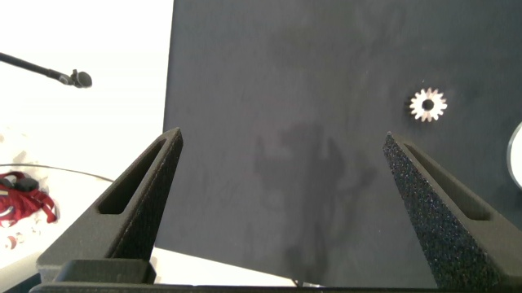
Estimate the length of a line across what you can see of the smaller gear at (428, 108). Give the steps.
Real size ≈ 4.0 cm
Edges: (426, 91), (430, 121)
Size in the image = sqrt((430 - 426)^2 + (121 - 91)^2) = 30 px
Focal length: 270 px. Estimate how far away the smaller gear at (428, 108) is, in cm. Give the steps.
Depth = focal length * real size / size in the image = 270 * 4.0 / 30 = 36.0 cm
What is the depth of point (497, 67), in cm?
34.2
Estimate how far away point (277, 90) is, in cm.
39.6
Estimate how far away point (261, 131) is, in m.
0.407
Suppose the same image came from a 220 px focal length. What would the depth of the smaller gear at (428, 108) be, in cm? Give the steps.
Depth = focal length * real size / size in the image = 220 * 4.0 / 30 = 29.3 cm
